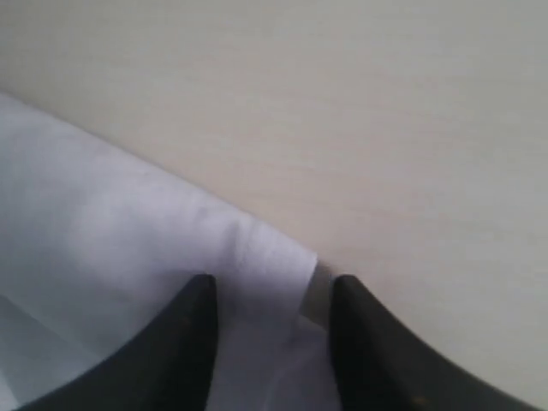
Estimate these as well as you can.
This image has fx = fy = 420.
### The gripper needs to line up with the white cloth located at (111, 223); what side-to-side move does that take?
Around 49 mm to the left.

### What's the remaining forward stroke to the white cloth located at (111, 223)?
Around 18 mm forward.

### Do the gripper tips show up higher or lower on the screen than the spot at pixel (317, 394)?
The gripper tips are higher in the picture.

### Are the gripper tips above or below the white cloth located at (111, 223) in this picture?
The gripper tips appear below the white cloth located at (111, 223) in the picture.

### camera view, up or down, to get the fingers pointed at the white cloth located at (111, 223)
Up from the camera's view.

